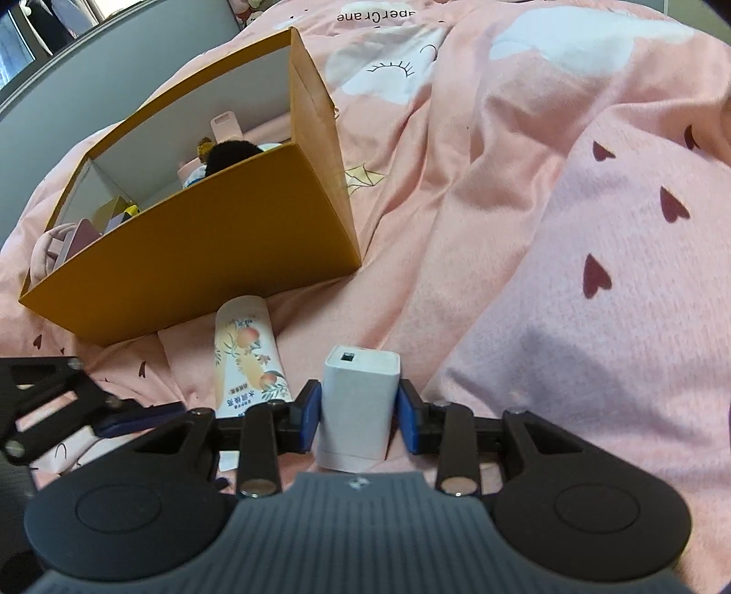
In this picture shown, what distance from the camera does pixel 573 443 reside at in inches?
2.50

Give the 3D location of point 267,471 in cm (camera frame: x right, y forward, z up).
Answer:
(-1.9, 6.1, -3.3)

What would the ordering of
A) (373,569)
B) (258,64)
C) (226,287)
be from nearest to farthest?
(373,569), (226,287), (258,64)

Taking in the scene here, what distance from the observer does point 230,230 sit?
0.183 metres

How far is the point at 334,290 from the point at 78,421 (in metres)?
0.175

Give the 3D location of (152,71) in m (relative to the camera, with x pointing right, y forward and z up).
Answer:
(-1.060, 1.195, 1.192)

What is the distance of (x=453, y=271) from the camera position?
168mm

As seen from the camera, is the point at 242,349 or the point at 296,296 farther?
the point at 296,296

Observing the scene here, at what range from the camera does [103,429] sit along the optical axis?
119 mm

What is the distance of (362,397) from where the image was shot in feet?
0.410

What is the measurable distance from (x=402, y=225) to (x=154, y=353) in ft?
0.778

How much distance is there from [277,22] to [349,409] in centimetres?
102.6

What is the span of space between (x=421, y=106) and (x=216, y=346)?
0.937ft

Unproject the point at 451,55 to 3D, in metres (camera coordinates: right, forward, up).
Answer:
(0.095, 0.277, 0.260)

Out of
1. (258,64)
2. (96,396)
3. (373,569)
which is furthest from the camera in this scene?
(258,64)

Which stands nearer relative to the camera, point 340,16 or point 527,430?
point 527,430

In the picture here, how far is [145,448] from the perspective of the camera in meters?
0.066

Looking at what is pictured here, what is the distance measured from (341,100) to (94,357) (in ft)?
1.280

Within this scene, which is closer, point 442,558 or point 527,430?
point 442,558

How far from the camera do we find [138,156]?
32.4cm

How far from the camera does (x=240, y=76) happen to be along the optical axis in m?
0.273

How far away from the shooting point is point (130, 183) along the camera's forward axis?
0.355 meters

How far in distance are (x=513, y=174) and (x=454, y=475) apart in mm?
163
